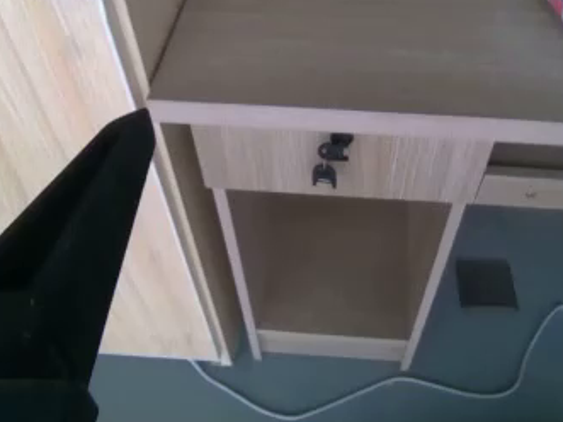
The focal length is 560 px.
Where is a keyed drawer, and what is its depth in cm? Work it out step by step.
Position in the image: (254, 160)
Opposite edges: (199, 156), (481, 172)
Size in the image = √((481 − 199)² + (172 − 156)²) = 282 px
Physical size ≈ 28.7 cm
Distance = focal length × physical size ÷ size in the image = 560 × 28.7 ÷ 282 = 57.0 cm
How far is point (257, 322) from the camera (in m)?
0.94
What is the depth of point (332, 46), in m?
0.55
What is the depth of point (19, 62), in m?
0.47
